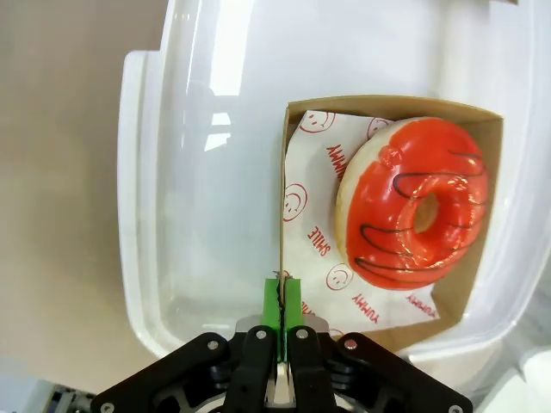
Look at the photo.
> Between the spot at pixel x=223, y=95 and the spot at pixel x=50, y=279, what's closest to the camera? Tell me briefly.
the spot at pixel x=223, y=95
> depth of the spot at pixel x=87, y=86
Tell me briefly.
14.0 centimeters, roughly.
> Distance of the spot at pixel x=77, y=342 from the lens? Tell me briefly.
That's 19.5 centimeters.
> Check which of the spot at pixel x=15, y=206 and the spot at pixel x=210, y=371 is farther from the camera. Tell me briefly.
That's the spot at pixel x=15, y=206.
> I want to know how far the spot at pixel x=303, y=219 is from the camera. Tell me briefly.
Depth: 16.4 centimeters.
